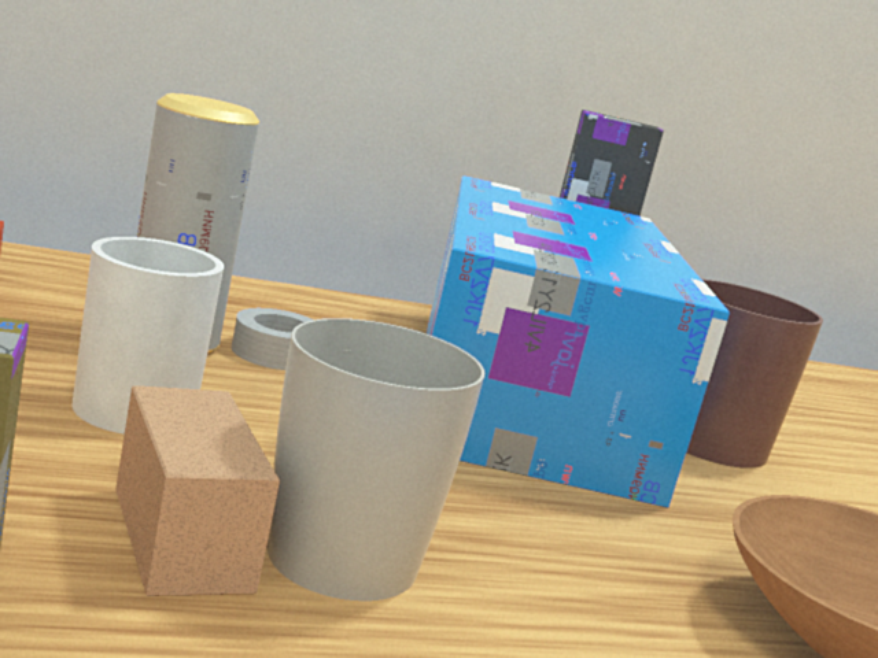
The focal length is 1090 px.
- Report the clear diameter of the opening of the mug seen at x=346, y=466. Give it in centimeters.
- 6.9 centimetres.
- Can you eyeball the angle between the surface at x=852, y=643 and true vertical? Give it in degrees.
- 42 deg.
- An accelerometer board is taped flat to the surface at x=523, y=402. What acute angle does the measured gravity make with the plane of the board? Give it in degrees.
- 0 deg.
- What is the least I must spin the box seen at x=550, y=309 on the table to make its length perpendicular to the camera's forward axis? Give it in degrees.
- 88 deg.
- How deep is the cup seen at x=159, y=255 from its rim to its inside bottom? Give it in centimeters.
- 6.7 centimetres.
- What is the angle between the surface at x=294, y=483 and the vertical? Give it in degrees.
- 5 deg.
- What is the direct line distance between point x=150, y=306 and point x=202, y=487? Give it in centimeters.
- 13.1 centimetres.
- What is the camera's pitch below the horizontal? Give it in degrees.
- 16 deg.
